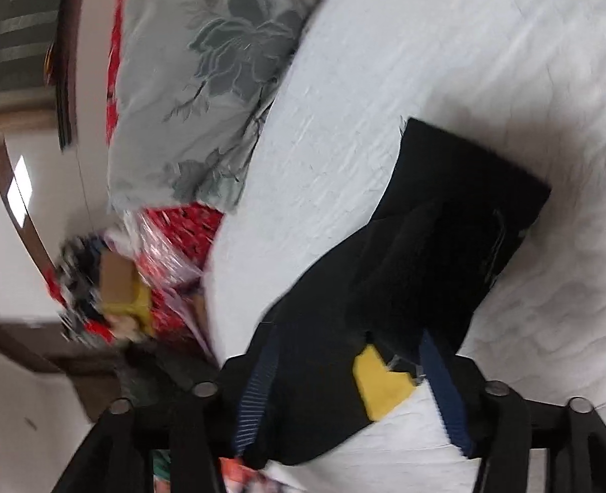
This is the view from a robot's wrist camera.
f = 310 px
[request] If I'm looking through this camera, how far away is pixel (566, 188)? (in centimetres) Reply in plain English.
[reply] About 9.8 centimeters from the camera.
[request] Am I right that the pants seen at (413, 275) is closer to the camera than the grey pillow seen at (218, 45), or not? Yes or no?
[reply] Yes
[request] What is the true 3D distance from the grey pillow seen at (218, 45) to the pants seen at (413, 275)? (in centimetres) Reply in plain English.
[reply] The distance is about 35.3 centimeters.
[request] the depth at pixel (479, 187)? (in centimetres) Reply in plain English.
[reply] 12.8 centimeters from the camera.
